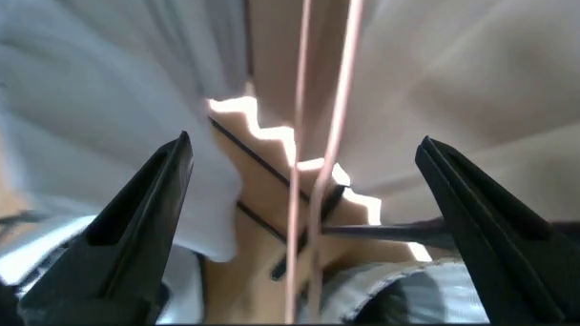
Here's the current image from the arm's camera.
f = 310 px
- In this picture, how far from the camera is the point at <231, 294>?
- 39 in
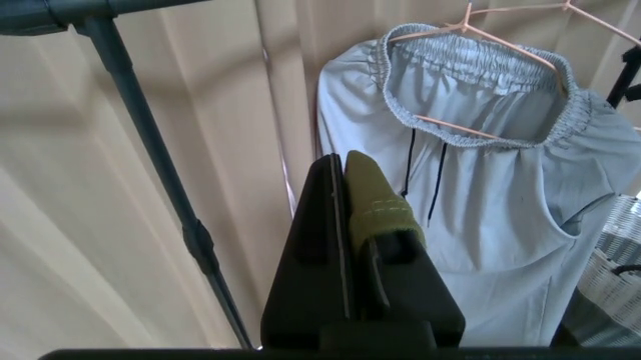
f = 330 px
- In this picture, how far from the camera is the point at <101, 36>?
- 9 in
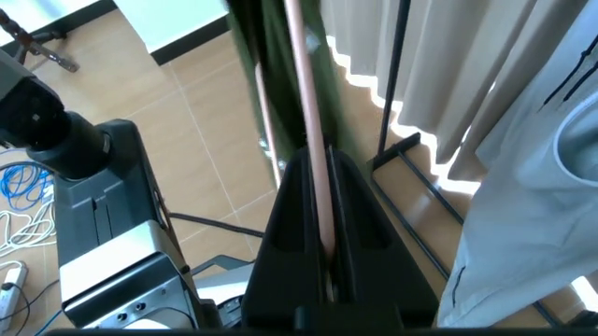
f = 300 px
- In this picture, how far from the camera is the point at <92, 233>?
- 17 in
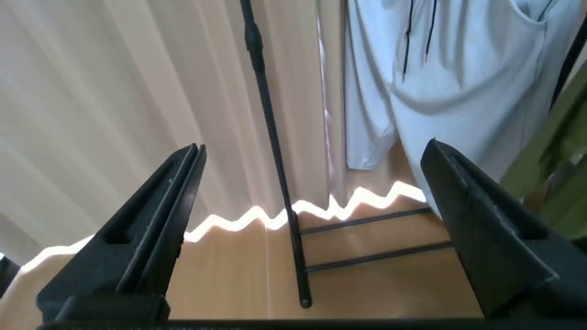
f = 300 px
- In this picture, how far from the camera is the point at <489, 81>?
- 21 in
